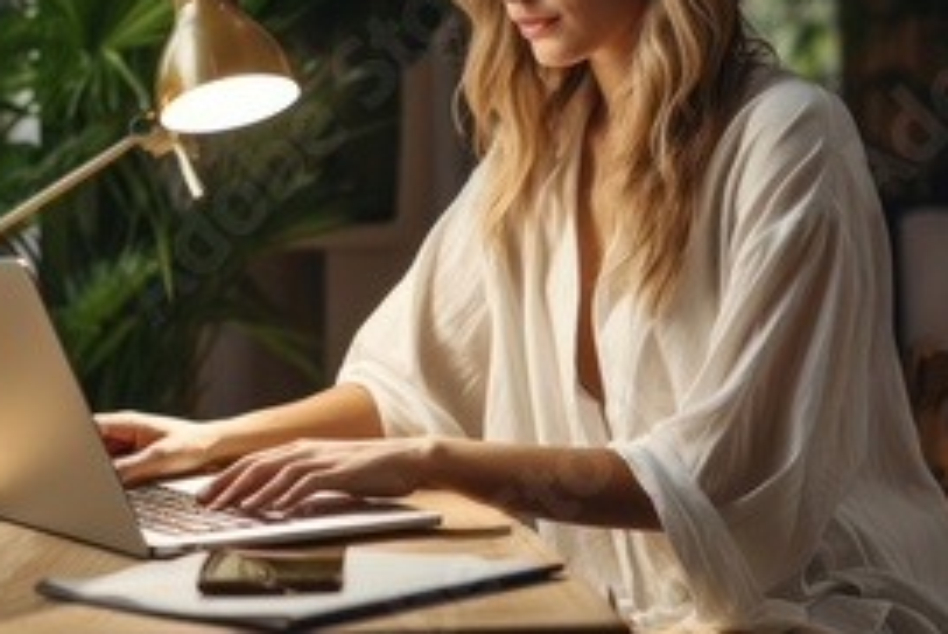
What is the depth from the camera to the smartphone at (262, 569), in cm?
126.5
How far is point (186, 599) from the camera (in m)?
1.23
